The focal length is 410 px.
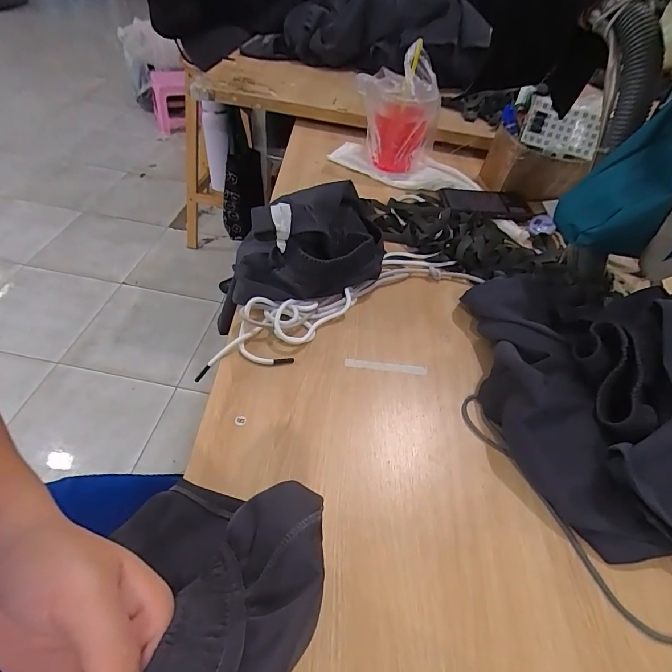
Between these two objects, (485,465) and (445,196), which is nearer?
(485,465)

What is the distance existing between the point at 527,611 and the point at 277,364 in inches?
12.82

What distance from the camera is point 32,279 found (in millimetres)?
1569

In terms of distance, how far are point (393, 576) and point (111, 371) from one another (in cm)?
126.1

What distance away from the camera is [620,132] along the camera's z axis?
0.472 meters

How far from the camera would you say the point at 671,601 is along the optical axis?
0.343 meters

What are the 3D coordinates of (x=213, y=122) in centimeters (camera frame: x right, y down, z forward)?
(-33.7, -58.8, 112.1)

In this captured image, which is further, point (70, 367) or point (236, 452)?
point (70, 367)

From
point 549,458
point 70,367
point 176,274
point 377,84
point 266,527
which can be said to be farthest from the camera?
point 176,274

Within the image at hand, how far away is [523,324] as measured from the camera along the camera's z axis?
475mm

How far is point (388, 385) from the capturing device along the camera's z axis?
0.469 m

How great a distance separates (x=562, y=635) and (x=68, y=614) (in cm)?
35.4

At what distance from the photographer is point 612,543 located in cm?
35.7

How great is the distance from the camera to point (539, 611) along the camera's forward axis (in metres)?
0.333

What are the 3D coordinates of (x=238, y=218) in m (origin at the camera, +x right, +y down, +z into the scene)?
(-0.296, -0.358, 1.237)

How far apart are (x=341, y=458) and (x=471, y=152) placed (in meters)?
0.732

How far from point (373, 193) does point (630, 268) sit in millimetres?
440

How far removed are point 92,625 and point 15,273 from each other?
73.49 inches

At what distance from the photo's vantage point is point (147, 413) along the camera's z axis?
1.245 metres

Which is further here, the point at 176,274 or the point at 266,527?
the point at 176,274

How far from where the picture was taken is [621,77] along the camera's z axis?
0.477 meters

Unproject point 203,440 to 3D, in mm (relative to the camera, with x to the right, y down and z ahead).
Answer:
(-131, 104, 402)

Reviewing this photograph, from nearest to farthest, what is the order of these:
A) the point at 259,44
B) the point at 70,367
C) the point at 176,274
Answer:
the point at 259,44
the point at 70,367
the point at 176,274
